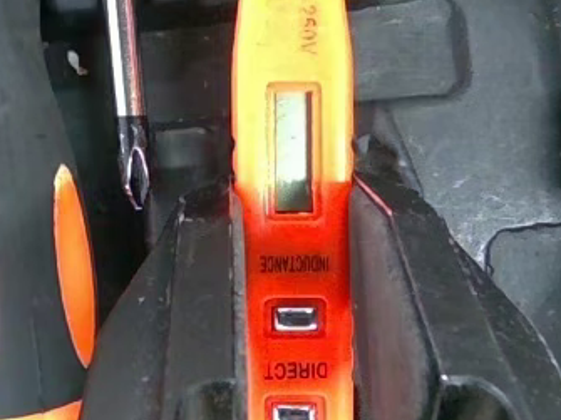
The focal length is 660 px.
please estimate depth for the spot at pixel x=474, y=193
1. 122 mm
2. 615 mm
3. 358 mm
4. 209 mm
1.
The tester pen near x=292, y=94 — depth?
1. 50 mm
2. 89 mm
3. 161 mm
4. 289 mm
2.
How far does the camera sit from the orange-black handle near x=5, y=263?
1. 93 mm
2. 482 mm
3. 278 mm
4. 161 mm
1.
Camera-to-spot at pixel x=86, y=315 range?
1. 98 mm
2. 213 mm
1.
i need the depth for the spot at pixel x=62, y=14
1. 102 mm
2. 47 mm
1.
How distant is the orange-black handle near x=5, y=263 from the spot at pixel x=332, y=363?
1. 48 mm
2. 16 mm
3. 28 mm
4. 10 mm
1.
Any idea how far the tester pen near x=292, y=94 is from the spot at pixel x=287, y=40?
7 mm
Depth to the spot at pixel x=42, y=360, please.
1. 137 mm
2. 93 mm
3. 64 mm
2.
